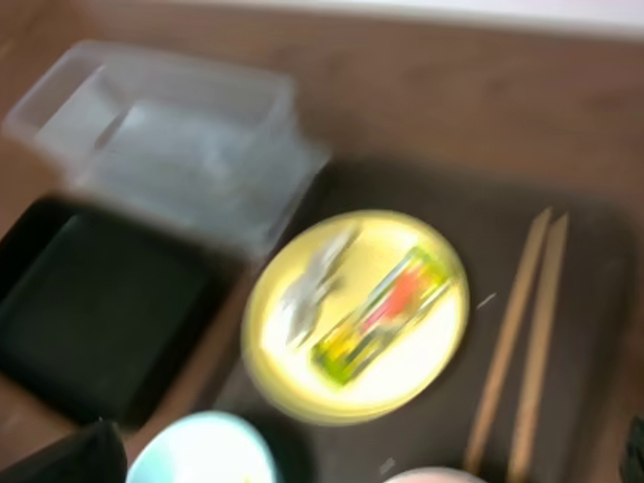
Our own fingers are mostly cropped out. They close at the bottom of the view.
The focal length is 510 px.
Prompt: Would moving the gripper 60 centimeters in its pointing direction leave it still before the plate at (393, 379)? (yes/no)
Response: No

Prompt: Would moving the gripper 10 centimeters in its pointing direction leave it still before the light-blue bowl at (218, 432)? (yes/no)
Response: Yes

Prompt: Camera view: the light-blue bowl at (218, 432) left or right of the gripper?
Response: Left

Prompt: Please say whether the plate at (393, 379) lies to the right of the robot's hand. (yes/no)
Response: Yes

